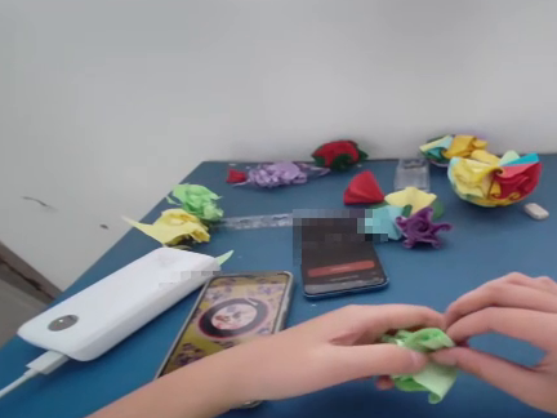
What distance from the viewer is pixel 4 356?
36.6 centimetres

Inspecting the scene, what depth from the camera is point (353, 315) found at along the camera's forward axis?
0.659 ft

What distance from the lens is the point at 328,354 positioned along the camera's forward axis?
167mm

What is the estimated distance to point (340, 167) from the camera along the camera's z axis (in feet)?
2.02

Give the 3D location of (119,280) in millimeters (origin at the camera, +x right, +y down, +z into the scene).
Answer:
(-130, 83, 391)

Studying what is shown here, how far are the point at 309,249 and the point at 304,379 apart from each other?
0.823 feet

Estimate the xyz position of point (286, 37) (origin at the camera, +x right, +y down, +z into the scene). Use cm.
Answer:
(2.8, -32.4, 74.9)

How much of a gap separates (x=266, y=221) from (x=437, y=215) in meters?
0.20

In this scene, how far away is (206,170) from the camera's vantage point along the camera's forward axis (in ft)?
2.33

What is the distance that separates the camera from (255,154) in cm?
74.5

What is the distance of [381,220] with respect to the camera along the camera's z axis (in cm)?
41.5

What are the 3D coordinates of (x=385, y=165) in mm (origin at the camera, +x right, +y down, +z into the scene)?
(160, -90, 640)

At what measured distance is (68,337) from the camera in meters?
0.34

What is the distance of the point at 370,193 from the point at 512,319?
13.89 inches

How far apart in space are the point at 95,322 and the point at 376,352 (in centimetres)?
25.4

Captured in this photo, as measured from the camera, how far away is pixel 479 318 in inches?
6.82
